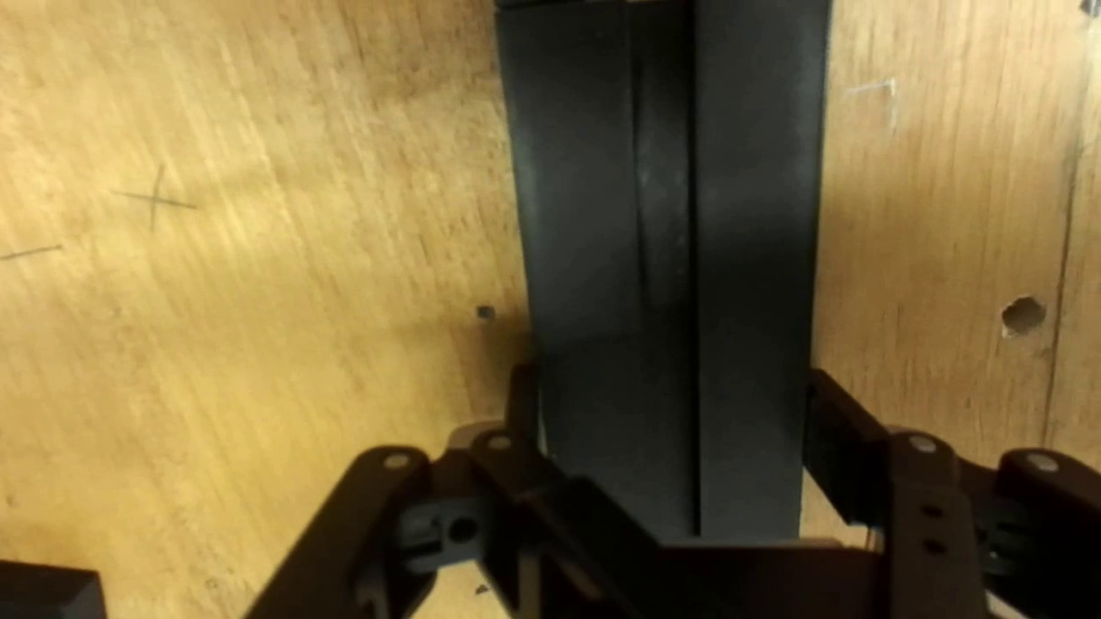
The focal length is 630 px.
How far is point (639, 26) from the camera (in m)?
0.129
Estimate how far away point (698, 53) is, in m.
0.127
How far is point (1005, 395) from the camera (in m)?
0.165
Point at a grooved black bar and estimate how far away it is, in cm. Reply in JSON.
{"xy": [759, 35], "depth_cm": 12.5}
